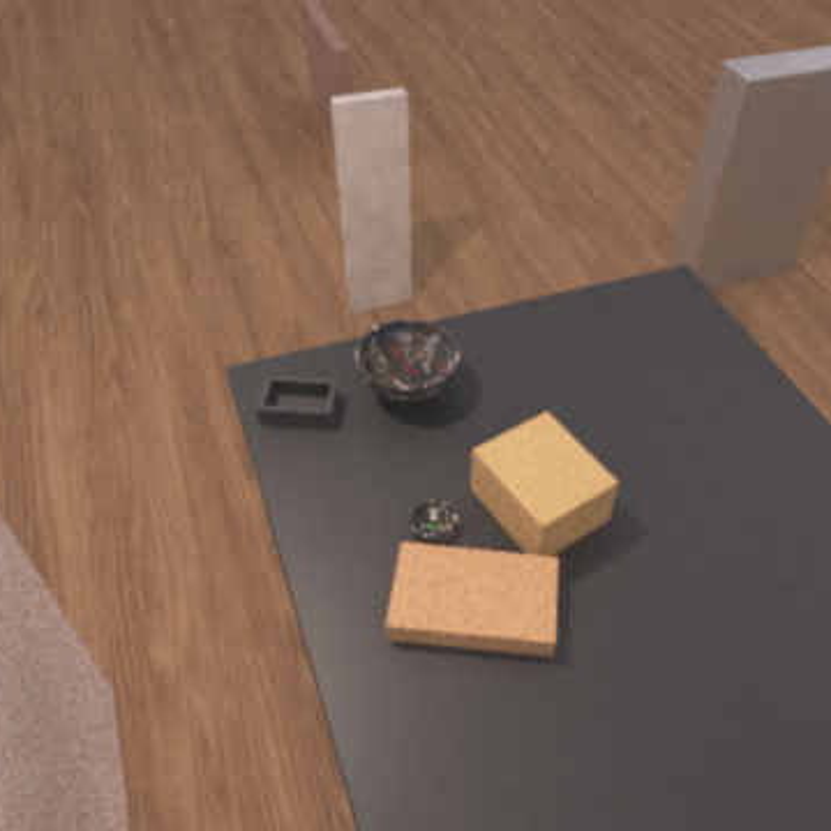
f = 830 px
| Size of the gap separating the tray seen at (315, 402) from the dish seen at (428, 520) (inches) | 6.5 inches |
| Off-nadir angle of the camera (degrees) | 43 degrees |
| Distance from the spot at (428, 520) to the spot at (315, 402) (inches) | 9.3 inches |
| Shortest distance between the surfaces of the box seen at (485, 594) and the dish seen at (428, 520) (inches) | 0.7 inches |
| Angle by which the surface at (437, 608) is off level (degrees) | 0 degrees |
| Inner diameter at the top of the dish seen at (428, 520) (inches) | 1.9 inches |
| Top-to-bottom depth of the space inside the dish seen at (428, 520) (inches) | 0.4 inches |
